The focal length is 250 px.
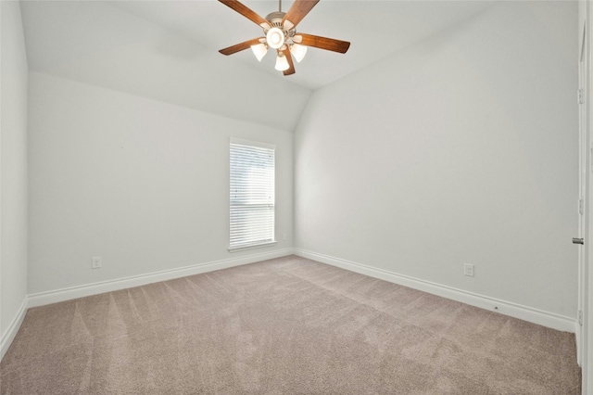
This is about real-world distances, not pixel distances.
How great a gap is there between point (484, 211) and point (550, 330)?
1.11 metres

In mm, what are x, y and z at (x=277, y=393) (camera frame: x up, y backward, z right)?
(-1134, -1467, -110)

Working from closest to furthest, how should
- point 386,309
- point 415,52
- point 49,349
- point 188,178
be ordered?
point 49,349 < point 386,309 < point 415,52 < point 188,178

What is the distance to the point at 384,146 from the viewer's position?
11.5 ft

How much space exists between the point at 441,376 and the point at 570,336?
55.1 inches

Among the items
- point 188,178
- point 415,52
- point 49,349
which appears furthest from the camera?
point 188,178

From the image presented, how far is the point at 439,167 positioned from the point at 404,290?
1540 millimetres

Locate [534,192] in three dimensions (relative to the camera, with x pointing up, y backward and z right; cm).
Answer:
(5, -232, 218)

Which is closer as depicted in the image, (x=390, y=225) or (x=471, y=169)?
(x=471, y=169)

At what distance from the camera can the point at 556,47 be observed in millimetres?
2201

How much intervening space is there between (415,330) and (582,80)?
232 centimetres

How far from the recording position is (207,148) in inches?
152

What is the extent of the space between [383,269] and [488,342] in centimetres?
155

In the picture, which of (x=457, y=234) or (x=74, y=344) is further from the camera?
(x=457, y=234)

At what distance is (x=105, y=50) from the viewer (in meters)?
2.76

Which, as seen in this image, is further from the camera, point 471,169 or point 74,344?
point 471,169

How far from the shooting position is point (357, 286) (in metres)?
3.23

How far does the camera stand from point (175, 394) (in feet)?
4.78

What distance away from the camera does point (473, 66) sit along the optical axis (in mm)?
2658

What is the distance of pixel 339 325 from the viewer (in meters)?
2.26

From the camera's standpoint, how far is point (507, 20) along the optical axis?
2441 millimetres

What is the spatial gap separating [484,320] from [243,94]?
13.4 feet

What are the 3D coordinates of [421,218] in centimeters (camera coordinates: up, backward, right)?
(-26, -312, 153)
